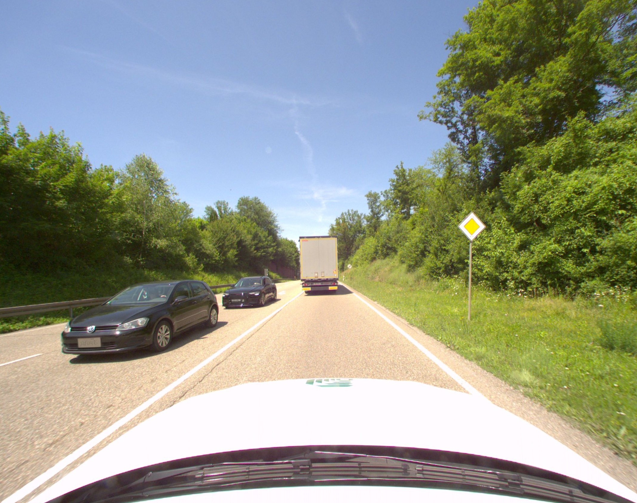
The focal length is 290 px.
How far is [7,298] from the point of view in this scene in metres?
12.1

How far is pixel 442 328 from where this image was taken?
21.9ft

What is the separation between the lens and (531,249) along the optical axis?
10.1 metres

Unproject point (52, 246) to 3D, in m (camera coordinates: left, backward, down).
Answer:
(15.05, -16.88, -0.23)

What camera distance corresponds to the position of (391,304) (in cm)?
1197

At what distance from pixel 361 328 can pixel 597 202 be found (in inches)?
304

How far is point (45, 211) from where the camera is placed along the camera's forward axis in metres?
15.3

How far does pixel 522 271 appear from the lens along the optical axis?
10.5m

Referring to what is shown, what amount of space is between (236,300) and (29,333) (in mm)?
6711

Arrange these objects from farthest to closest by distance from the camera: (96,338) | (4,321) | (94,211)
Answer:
(94,211) → (4,321) → (96,338)

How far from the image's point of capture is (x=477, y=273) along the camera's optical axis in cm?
1243

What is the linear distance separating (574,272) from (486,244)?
3.87m

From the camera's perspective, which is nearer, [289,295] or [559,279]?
[559,279]

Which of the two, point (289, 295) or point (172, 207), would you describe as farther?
point (172, 207)

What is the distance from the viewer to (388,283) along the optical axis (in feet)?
76.5

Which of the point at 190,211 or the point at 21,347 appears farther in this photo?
the point at 190,211

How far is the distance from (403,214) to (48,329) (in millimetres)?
38006

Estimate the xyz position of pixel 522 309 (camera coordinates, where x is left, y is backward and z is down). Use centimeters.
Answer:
(-611, -847, 171)

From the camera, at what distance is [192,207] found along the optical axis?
1392 inches

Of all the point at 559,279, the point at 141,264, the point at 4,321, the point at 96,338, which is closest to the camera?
the point at 96,338

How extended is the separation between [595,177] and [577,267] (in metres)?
2.69

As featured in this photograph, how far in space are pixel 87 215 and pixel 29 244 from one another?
10.3ft

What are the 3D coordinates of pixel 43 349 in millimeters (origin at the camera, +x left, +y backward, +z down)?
(6258, -6653, 2205)
